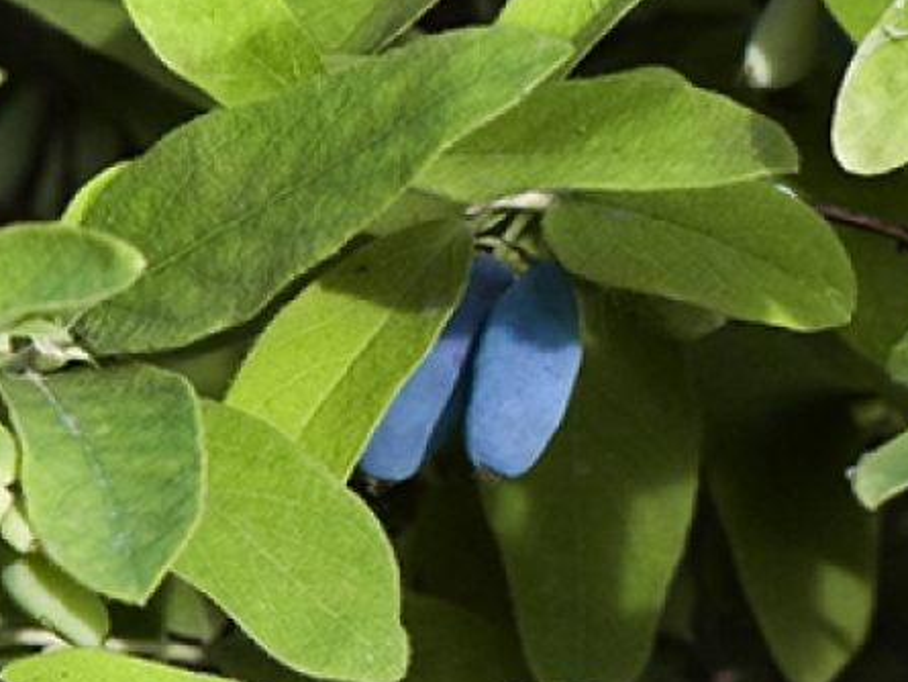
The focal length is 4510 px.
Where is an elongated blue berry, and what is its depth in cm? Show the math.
Position in the image: (433, 384)
Opposite edges: (382, 480), (498, 262)
Span in the image = √((498 − 382)² + (480 − 262)²) = 247 px
Physical span ≈ 2.3 cm
Distance from the camera = focal length × physical span / span in the image = 4510 × 2.3 / 247 = 42.0 cm
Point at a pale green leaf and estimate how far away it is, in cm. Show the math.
Position in the image: (290, 178)
Opposite edges: (82, 321), (535, 35)
Span in the image = √((535 − 82)² + (321 − 35)²) = 536 px
Physical span ≈ 4.4 cm
Distance from the camera = focal length × physical span / span in the image = 4510 × 4.4 / 536 = 37.0 cm
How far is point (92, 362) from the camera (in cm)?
38.0
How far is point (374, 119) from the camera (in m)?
0.365
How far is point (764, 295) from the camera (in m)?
0.405
